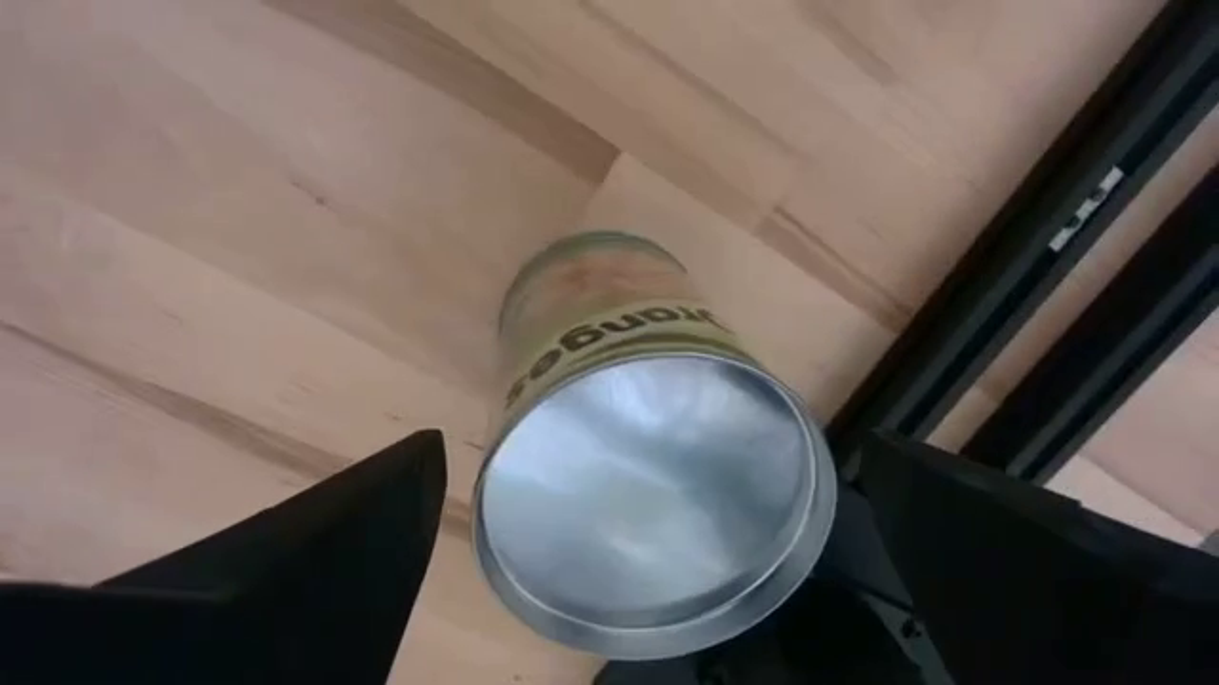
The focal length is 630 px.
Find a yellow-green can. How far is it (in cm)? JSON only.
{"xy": [648, 478], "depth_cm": 12.3}
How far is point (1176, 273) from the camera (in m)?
0.22
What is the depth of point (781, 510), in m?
0.13
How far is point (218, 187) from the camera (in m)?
0.18
